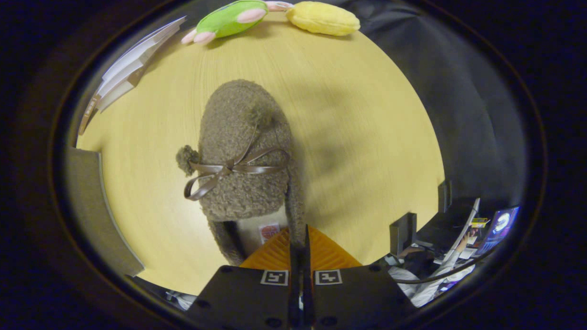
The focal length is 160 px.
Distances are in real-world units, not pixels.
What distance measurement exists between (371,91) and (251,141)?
22.2 cm

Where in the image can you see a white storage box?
(129, 70)

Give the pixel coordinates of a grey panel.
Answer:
[90, 206]

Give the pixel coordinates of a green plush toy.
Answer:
[229,18]

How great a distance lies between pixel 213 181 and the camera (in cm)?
8.9

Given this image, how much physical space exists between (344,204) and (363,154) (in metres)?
0.079

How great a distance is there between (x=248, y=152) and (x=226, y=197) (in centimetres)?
3.6

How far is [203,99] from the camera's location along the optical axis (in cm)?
17.0

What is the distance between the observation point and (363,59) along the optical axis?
21.7cm

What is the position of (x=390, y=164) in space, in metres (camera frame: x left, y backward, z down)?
(-0.140, -0.197, -0.003)

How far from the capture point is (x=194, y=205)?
15.4cm

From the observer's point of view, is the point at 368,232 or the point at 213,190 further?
the point at 368,232

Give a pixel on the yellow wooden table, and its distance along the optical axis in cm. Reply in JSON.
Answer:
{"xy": [364, 135], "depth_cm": 19.5}

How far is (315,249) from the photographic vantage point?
95mm

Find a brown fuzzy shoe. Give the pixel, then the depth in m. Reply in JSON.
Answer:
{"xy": [245, 149], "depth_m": 0.098}

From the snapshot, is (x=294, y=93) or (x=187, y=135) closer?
(x=187, y=135)

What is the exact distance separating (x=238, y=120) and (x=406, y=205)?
264 mm

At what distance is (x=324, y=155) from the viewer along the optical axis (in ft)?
0.605

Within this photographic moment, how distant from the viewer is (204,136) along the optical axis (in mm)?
104

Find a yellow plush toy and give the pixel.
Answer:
(324, 18)

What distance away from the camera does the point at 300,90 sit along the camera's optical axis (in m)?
0.190

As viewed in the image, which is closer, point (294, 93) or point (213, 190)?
point (213, 190)

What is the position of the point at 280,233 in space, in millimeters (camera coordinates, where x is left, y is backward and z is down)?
(12, -125, 69)
